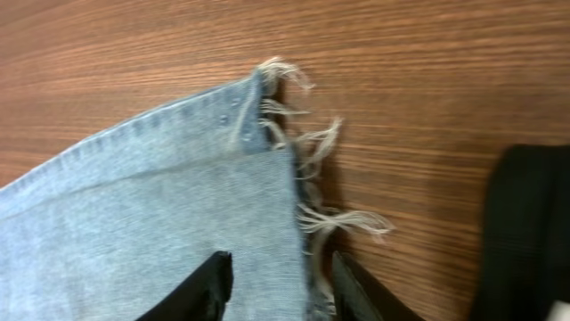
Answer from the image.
How far to the side of the end effector does the denim near (169, 191) lie (mm)? Answer: 69 mm left
Along the line the hand is pointing, how far ahead of the fingertips does the denim near (169, 191) lie (mm)? Answer: 79 mm
